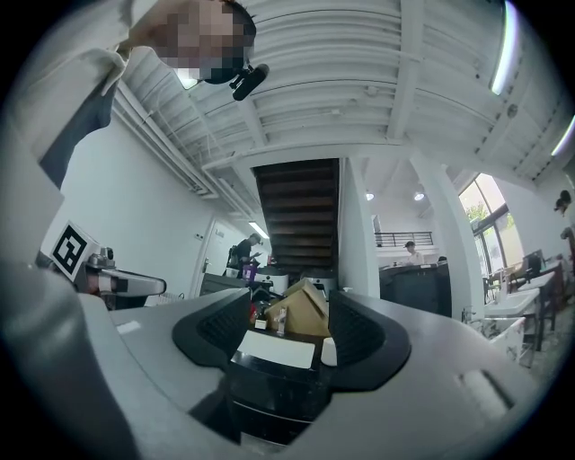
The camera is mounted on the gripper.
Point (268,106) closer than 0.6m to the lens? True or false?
False.
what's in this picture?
a fisheye view from a gripper in a bright white room with a dark staircase in the middle, a person with a blurred face leaning in at the upper left, and a few other people in the background.
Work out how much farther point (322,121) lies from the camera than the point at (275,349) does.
0.85m.
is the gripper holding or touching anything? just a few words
nothing clearly in its grip
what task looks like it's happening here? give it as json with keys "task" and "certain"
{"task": "someone seems to be handling or setting up the gripper, but the exact task isn't clear", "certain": false}
